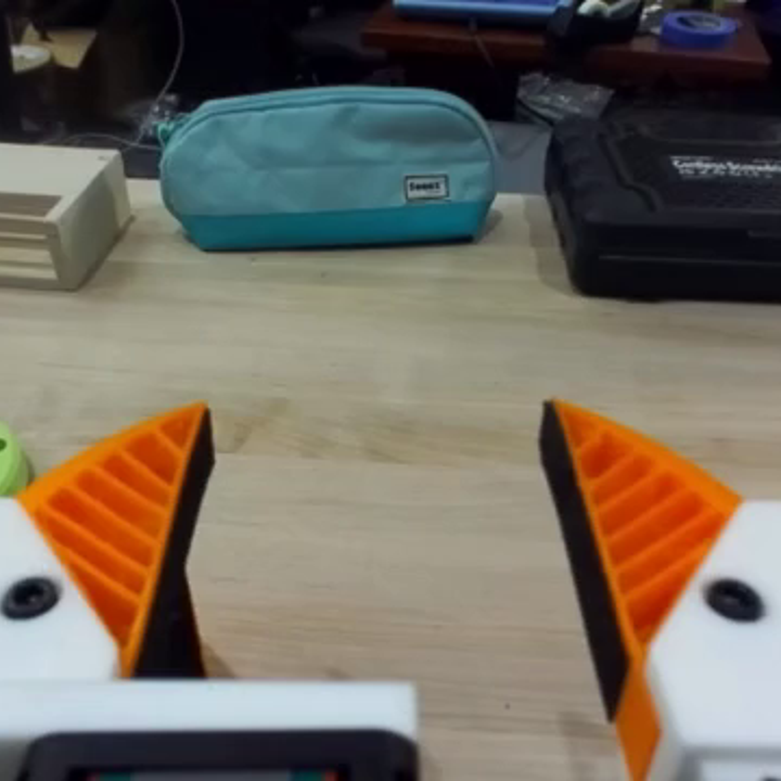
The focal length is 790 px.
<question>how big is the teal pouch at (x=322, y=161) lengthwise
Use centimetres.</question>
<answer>23.9 centimetres</answer>
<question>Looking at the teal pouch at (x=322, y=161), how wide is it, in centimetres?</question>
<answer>10.7 centimetres</answer>
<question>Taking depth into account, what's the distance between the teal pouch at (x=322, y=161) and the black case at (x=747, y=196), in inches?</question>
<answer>11.0 inches</answer>
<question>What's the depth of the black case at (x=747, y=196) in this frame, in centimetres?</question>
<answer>50.6 centimetres</answer>
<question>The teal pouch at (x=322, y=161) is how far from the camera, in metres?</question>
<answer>0.547 metres</answer>
